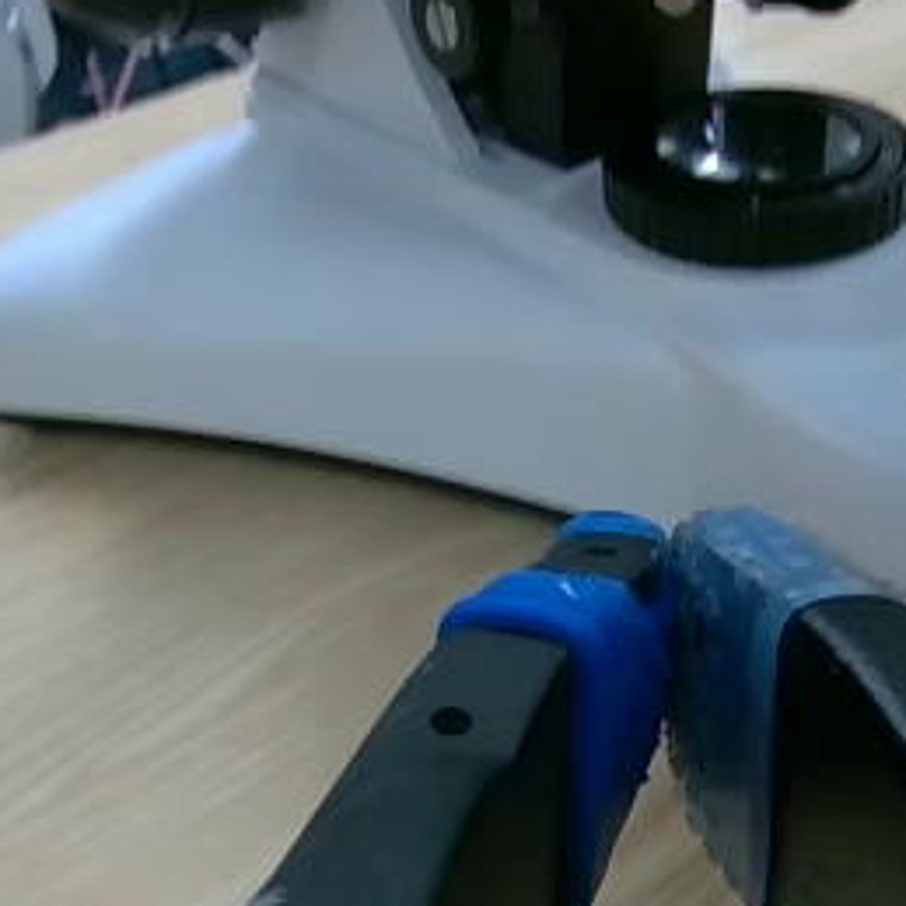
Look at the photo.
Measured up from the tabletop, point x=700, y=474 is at 3.9 cm.
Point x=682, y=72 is 9.3 cm above the tabletop.
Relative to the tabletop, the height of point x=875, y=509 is 4.3 cm.
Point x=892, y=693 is 13.6 cm above the tabletop.
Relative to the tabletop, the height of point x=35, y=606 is 0.0 cm.
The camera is 20.5 cm above the tabletop.
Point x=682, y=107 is 8.7 cm above the tabletop.
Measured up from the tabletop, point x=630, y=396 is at 5.1 cm.
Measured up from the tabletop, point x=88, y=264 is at 5.0 cm.
